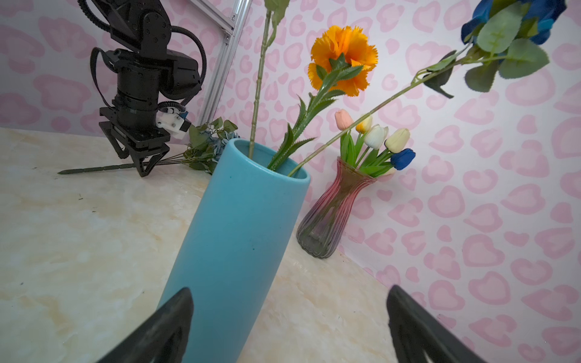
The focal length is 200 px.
[request] If the gripper's shell got scuffed by the orange bloom, which side, left or right in the camera's view, would the scuff least likely be on?
[reply] left
[request] If the orange bloom and the vase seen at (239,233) were accidentally swapped, on which side of the orange bloom would the vase then be, left or right?
[reply] right
[request] In a depth visualization where nearer surfaces are drawn brighter, which would appear darker, the vase or the orange bloom?
[reply] the orange bloom
[request] Does `assert z(the vase) >= z(the orange bloom)` pass, with z the distance along the camera's optical axis?
[reply] no
